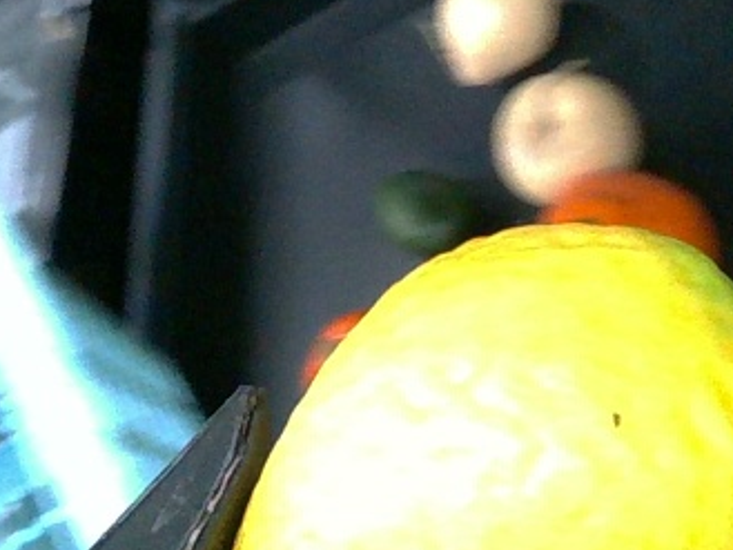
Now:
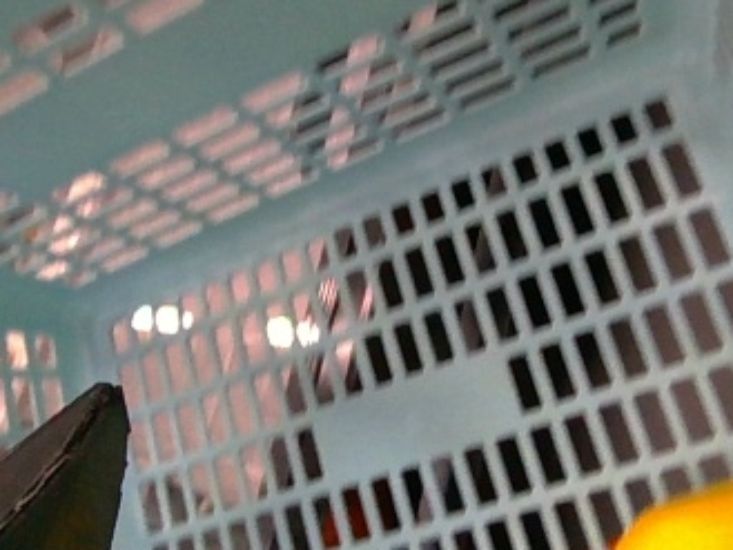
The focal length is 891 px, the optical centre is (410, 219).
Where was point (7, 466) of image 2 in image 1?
on the gripper
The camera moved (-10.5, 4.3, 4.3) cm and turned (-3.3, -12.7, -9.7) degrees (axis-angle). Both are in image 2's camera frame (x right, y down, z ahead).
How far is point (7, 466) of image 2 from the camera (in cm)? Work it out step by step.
Same point in image 1: it moves with the camera, so can't triangulate
Depth by eye ≈ 8.2 cm
